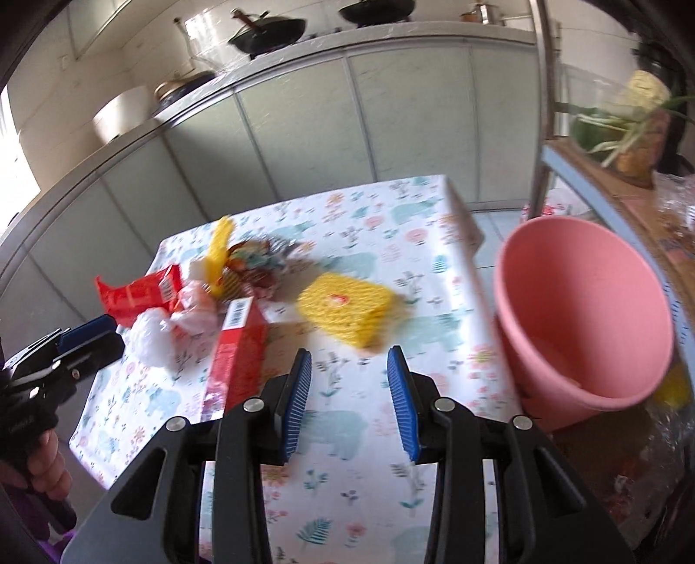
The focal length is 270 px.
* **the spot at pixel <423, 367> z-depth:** 186 mm.
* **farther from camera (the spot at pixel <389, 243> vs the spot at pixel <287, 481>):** The spot at pixel <389, 243>.
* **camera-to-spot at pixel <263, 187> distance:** 985 mm.
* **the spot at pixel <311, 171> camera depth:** 931 mm.
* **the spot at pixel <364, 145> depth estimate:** 845 mm.
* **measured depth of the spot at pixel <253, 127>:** 793 mm.
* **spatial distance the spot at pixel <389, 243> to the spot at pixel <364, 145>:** 712 mm.
